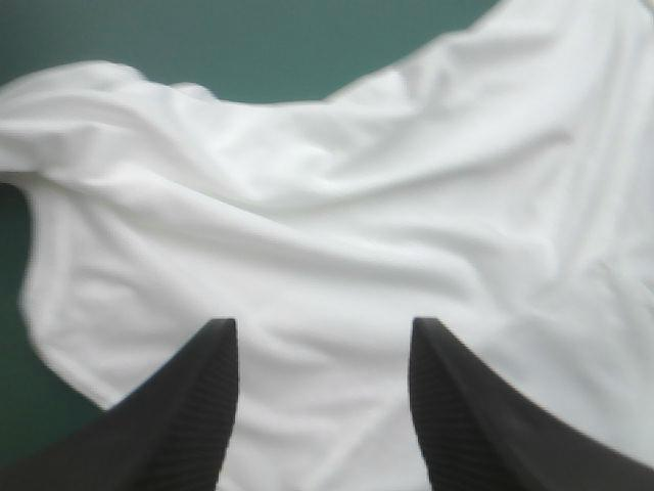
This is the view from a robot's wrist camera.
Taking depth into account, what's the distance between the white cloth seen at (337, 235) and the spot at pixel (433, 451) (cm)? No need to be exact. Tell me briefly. ~23 centimetres
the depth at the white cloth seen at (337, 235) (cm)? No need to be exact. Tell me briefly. The white cloth seen at (337, 235) sits about 32 centimetres away.
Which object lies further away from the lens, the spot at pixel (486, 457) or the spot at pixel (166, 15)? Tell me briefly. It would be the spot at pixel (166, 15).
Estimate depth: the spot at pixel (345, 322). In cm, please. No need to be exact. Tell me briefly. The camera is 30 centimetres from the spot at pixel (345, 322).
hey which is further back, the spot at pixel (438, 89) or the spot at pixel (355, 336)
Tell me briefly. The spot at pixel (438, 89), by depth.
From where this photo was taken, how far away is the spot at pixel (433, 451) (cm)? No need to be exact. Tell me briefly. It's about 10 centimetres away.
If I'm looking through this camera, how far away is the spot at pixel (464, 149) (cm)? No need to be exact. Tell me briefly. It's about 34 centimetres away.
